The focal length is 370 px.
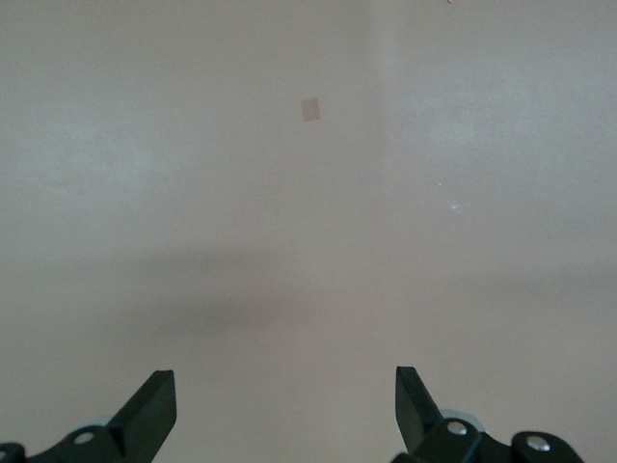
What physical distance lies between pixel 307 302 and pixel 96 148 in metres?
0.384

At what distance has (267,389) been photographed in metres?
0.588

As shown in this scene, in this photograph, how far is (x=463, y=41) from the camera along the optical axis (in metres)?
0.498

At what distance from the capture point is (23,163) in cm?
55.1

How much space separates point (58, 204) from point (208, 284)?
0.256 metres

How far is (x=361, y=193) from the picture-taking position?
21.07 inches

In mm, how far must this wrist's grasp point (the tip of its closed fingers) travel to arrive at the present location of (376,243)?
398

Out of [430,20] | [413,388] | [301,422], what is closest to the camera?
[413,388]

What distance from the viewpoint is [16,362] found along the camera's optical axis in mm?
601

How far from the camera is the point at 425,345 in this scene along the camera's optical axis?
0.565m

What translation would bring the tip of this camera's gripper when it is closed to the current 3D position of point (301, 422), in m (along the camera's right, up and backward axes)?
(-0.006, -0.237, -0.430)

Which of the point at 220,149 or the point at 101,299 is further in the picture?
the point at 101,299

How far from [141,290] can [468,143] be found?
0.528 metres

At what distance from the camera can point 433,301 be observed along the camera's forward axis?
21.80 inches

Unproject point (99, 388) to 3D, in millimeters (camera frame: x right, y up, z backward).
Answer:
(-344, -248, -601)

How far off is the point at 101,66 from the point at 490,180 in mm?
573

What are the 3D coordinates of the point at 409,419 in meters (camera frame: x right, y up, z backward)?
(0.034, -0.064, -0.129)

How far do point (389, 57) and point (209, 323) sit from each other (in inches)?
18.37

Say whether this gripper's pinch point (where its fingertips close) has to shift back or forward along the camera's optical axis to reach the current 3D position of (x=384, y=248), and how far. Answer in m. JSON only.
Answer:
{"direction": "forward", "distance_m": 0.381}

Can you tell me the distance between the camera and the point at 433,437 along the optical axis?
102 millimetres

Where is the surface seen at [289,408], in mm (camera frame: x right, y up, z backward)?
(-35, -274, -591)

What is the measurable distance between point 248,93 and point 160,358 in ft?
1.401

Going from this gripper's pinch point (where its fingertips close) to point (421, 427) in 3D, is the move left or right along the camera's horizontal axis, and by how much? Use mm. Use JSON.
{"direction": "right", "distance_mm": 44}

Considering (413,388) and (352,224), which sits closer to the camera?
(413,388)

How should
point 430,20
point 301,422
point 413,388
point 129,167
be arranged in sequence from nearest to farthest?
1. point 413,388
2. point 430,20
3. point 129,167
4. point 301,422

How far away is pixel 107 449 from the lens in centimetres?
9.9
